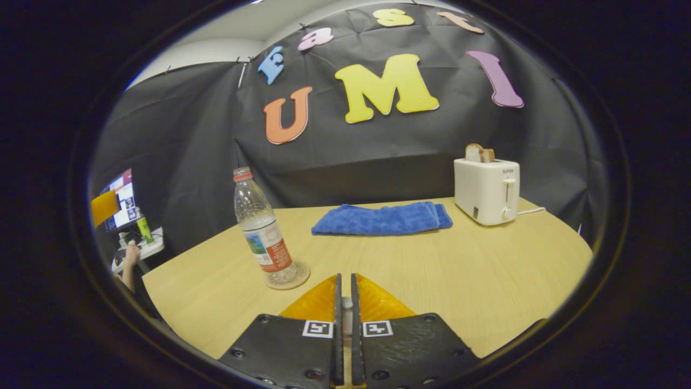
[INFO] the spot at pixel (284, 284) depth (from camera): 25.2 cm.
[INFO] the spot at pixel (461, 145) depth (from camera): 46.1 cm.
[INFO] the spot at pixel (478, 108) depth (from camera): 37.7 cm.
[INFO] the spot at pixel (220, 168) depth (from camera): 84.2 cm.
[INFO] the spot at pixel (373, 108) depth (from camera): 55.9 cm.
